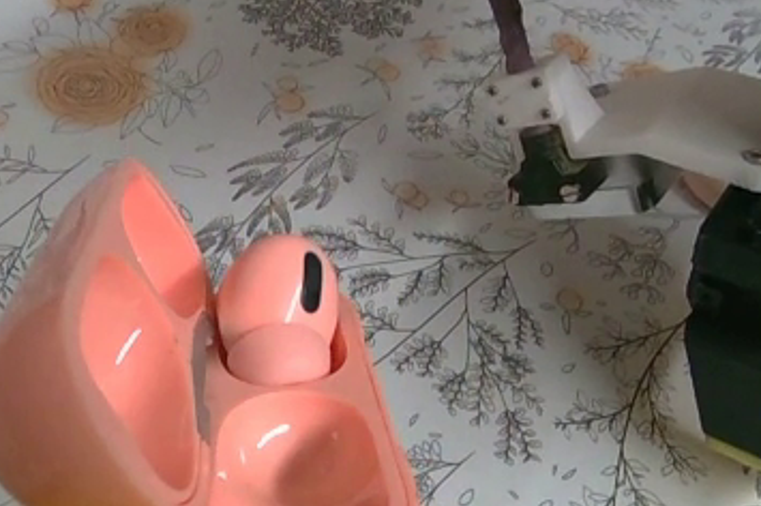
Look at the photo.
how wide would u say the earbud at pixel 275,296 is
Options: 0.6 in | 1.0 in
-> 0.6 in
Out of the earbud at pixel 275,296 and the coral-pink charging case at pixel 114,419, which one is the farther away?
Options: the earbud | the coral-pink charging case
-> the earbud
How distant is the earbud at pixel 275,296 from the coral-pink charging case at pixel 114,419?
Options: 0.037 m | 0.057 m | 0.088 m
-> 0.037 m
